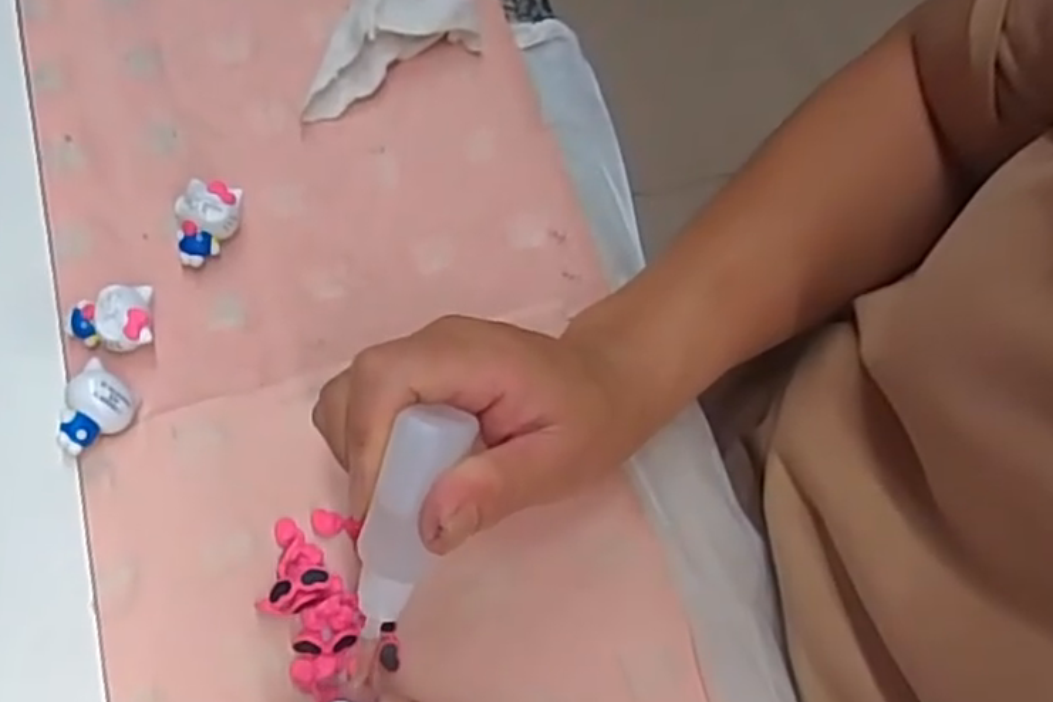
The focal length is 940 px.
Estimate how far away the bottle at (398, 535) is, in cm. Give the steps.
Edges: (449, 406), (368, 632)
Real size ≈ 7.1 cm
Size in pixels = √((449 - 368)² + (632 - 406)²) = 240 px
Depth = focal length · real size / size in pixels = 940 · 7.1 / 240 = 27.8 cm
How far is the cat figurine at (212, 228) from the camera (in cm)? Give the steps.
Edges: (197, 178), (197, 268)
Real size ≈ 3.7 cm
Size in pixels = 268 - 178 = 90 px
Depth = focal length · real size / size in pixels = 940 · 3.7 / 90 = 38.6 cm
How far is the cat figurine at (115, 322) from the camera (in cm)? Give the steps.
Edges: (68, 318), (152, 318)
Real size ≈ 3.4 cm
Size in pixels = 152 - 68 = 84 px
Depth = focal length · real size / size in pixels = 940 · 3.4 / 84 = 38.0 cm
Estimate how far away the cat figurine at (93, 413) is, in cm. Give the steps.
Edges: (124, 382), (61, 446)
Real size ≈ 3.5 cm
Size in pixels = √((124 - 61)² + (446 - 382)²) = 90 px
Depth = focal length · real size / size in pixels = 940 · 3.5 / 90 = 36.6 cm
